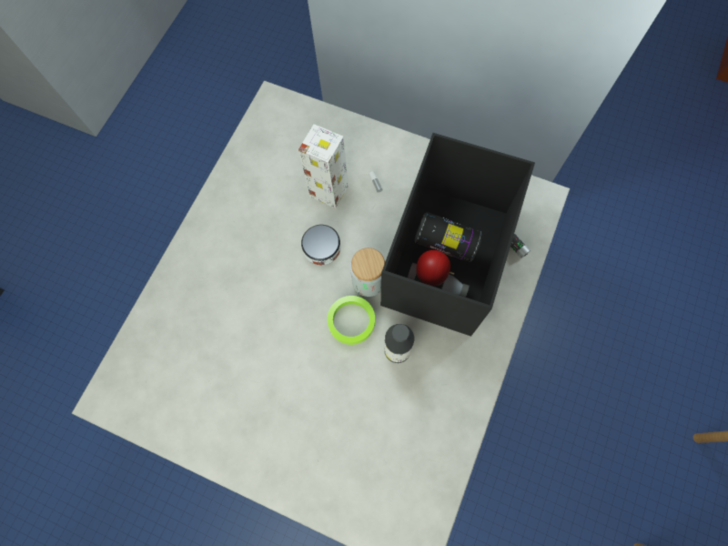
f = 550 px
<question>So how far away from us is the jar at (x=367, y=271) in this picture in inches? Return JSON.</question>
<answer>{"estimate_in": 42.3}</answer>
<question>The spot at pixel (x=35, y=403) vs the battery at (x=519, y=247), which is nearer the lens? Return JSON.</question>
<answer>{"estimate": "battery at (x=519, y=247)"}</answer>
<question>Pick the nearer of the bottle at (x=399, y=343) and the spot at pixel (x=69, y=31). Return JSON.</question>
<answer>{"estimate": "bottle at (x=399, y=343)"}</answer>
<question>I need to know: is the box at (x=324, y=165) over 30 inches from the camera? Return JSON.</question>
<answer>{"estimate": true}</answer>
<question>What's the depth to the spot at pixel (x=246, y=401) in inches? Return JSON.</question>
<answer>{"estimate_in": 43.8}</answer>
